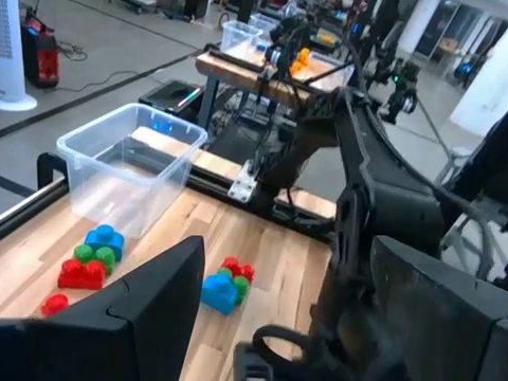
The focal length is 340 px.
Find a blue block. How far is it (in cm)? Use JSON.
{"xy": [104, 237], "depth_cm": 55.9}
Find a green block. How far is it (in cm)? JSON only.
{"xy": [83, 254], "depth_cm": 53.1}
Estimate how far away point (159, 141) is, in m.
0.778
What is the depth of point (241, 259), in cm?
67.6
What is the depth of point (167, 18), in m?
5.445
